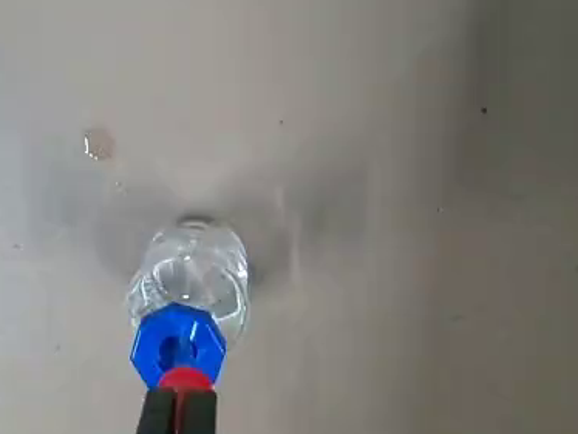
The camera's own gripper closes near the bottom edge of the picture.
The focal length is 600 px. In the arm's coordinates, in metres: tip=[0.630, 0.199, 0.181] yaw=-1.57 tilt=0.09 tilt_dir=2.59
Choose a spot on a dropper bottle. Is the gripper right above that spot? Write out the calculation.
Dropper bottle: pixel (192, 275)
Spot straight below the gripper: (204, 317)
Error right in the picture: about -0.008 m
Error up in the picture: about 0.005 m
Picture right, in the arm's axes = (cos(yaw), sin(yaw)) = (cos(-1.57), sin(-1.57)) = (0.001, -1.000)
Picture up, in the arm's axes = (-sin(yaw), cos(yaw)) = (1.000, 0.001)
Move = error right * picture right + error up * picture up = -0.008 * (0.001, -1.000) + 0.005 * (1.000, 0.001) = (0.005, 0.008) m
Target = tip + move = (0.630, 0.199) + (0.005, 0.008) = (0.635, 0.207) m
Length of the move = sqrt(0.005^2 + 0.008^2) = 0.009 m
Lined up (within 0.02 m)? 0.009 < 0.02, so yes
